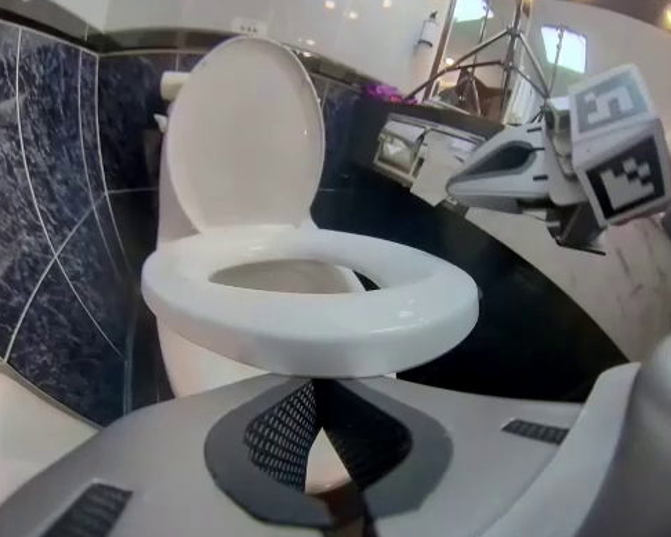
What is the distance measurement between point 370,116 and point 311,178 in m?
0.349

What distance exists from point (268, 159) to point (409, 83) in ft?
2.444

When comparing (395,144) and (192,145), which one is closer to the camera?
(192,145)

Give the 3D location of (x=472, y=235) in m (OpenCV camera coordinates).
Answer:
(0.520, -0.120, 0.713)

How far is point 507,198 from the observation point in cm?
14.7

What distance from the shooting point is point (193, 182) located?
1.166 ft

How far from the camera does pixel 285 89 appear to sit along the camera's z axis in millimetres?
367

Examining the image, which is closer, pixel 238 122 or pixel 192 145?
pixel 192 145

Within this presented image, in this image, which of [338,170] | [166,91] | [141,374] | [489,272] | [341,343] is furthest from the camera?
[338,170]

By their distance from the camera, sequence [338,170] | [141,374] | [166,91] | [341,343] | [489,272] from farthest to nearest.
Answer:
[338,170] > [489,272] > [141,374] > [166,91] > [341,343]

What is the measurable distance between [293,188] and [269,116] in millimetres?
177

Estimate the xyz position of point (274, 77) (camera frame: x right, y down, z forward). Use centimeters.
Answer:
(-12.8, -41.8, 34.3)

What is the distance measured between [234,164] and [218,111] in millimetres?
119

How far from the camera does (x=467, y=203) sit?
18.7 centimetres

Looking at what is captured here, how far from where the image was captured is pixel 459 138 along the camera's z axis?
40.4 cm

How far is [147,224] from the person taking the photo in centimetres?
54.1

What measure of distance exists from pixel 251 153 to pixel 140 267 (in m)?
0.651

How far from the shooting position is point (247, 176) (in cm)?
41.7

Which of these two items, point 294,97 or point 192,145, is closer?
point 192,145

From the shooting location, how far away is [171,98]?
12.59 inches

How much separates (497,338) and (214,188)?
3.386 feet

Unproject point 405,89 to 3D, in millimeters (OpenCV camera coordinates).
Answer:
(305, -743, 684)

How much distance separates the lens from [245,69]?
0.304 metres
